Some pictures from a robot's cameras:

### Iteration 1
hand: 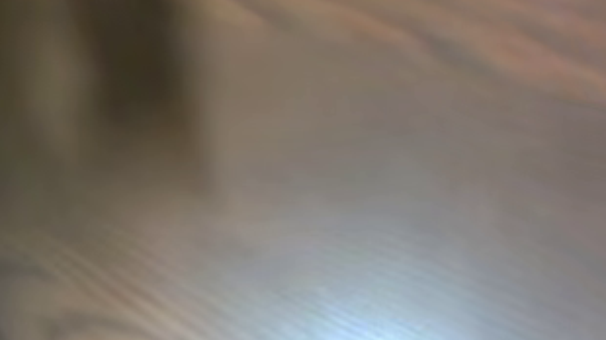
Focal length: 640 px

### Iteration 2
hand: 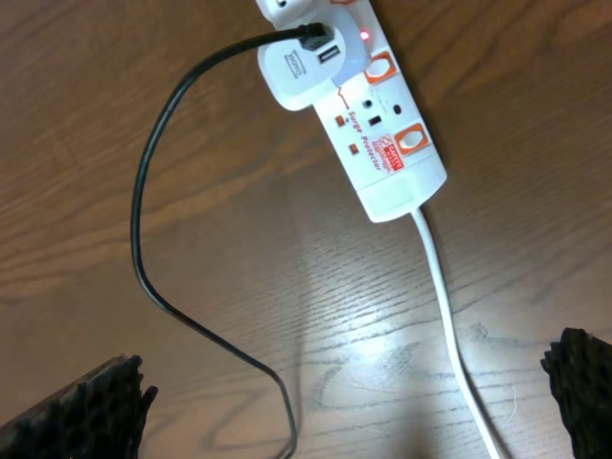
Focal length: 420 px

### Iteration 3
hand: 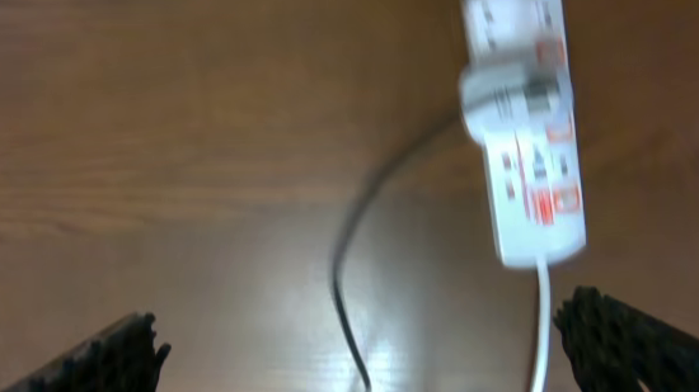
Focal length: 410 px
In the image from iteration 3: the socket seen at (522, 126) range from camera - 27.0 cm
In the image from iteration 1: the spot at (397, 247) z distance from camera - 30.1 cm
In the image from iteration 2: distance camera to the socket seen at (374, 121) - 29.0 cm
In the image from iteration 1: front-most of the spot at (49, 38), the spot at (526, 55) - the spot at (526, 55)
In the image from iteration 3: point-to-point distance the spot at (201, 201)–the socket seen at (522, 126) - 27.6 cm
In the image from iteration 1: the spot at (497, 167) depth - 28.6 cm
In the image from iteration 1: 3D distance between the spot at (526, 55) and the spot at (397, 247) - 9.6 cm
